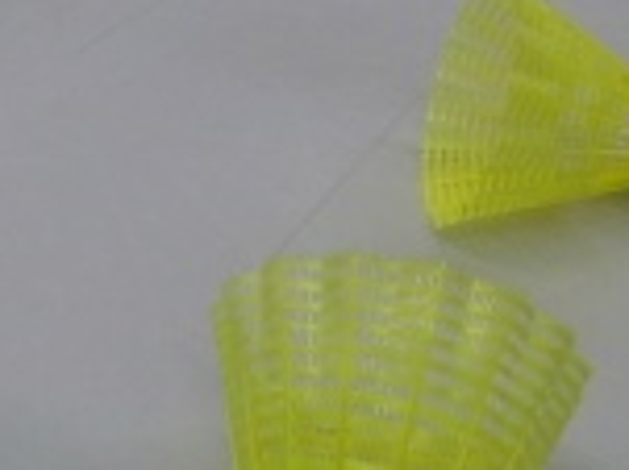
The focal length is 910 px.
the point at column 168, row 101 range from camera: 286 millimetres
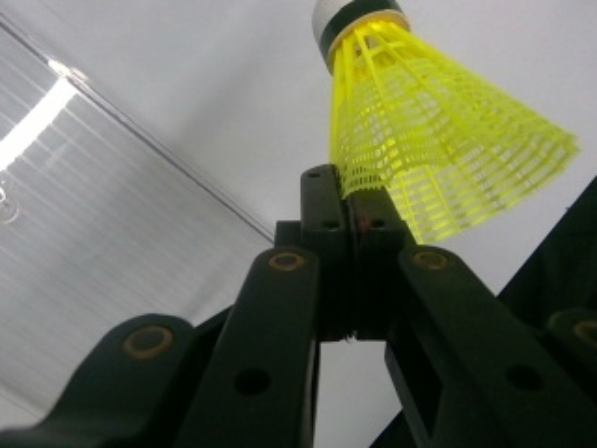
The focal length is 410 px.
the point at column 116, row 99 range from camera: 205 millimetres
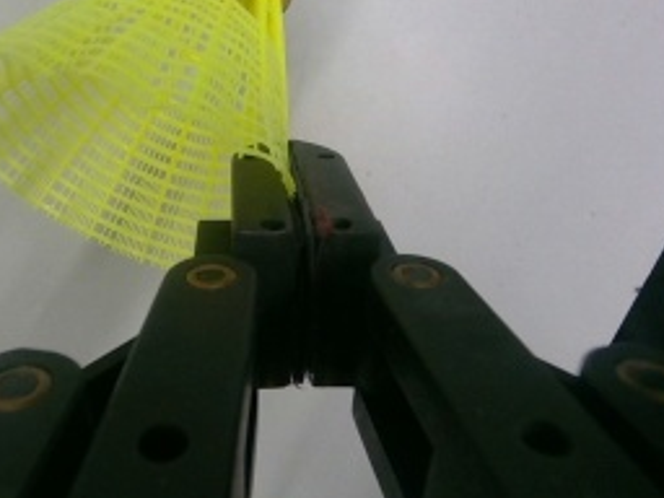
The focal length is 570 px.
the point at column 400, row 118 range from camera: 168 millimetres
